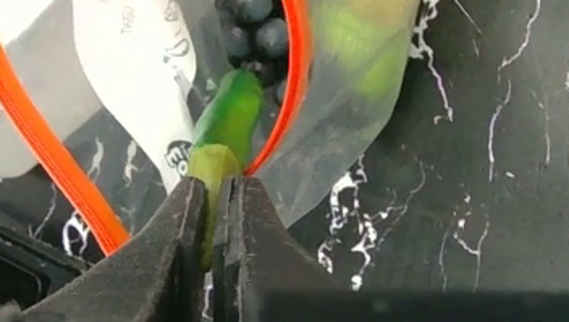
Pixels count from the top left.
If you stretched a string from point x=450, y=52 straight to point x=128, y=277, how long would it be?
1. 12.9 in
2. 8.2 in
3. 20.2 in
4. 5.2 in
1

Which is closer: point x=558, y=50, point x=125, y=201?
1. point x=125, y=201
2. point x=558, y=50
2

Is the separation between point x=487, y=89 and the camera under 37 in?
1. Yes
2. No
1

